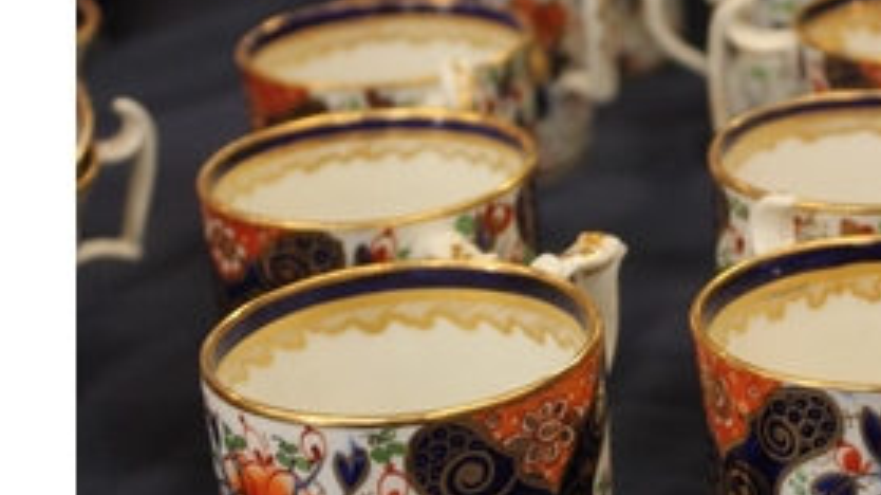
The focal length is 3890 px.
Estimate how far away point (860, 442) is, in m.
0.62
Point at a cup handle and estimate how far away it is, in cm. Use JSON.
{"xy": [594, 14], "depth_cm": 90.3}
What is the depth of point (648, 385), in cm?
77.4
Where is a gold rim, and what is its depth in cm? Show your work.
Location: (372, 280)
Edge pixels: (201, 360), (603, 325)
Span in the image = √((603 − 201)² + (360 − 325)²) = 404 px
Physical span ≈ 6.7 cm
Distance from the camera = focal length × physical span ÷ span in the image = 3890 × 6.7 ÷ 404 = 64.5 cm
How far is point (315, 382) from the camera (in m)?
0.68
